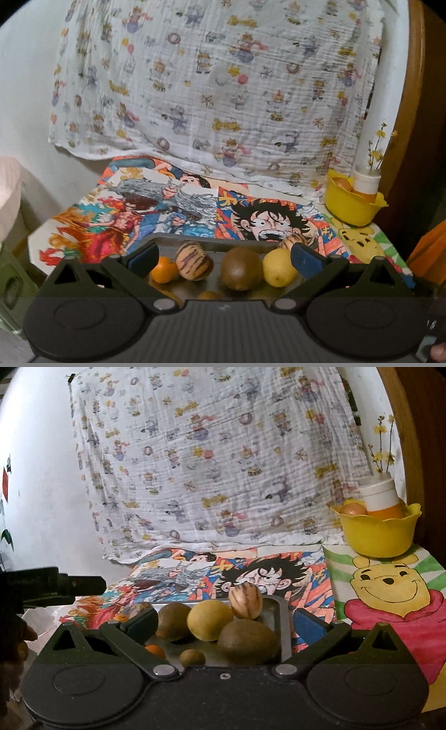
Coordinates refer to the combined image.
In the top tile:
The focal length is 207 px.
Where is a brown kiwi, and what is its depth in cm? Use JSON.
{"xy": [241, 269], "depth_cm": 24.5}
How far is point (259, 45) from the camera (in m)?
0.417
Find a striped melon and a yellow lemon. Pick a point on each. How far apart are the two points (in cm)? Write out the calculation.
Striped melon: pixel (193, 261), depth ≈ 24.0 cm
Yellow lemon: pixel (279, 268), depth ≈ 25.6 cm
Difference in the image plane ≈ 11.1 cm
Depth difference = 25.6 - 24.0 = 1.6 cm
Straight-line distance = √(difference in the image plane² + depth difference²) = √(11.1² + 1.6²) = 11.2 cm
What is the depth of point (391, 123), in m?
0.476
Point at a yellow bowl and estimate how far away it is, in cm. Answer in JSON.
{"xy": [353, 207], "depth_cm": 46.5}
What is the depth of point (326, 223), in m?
0.431
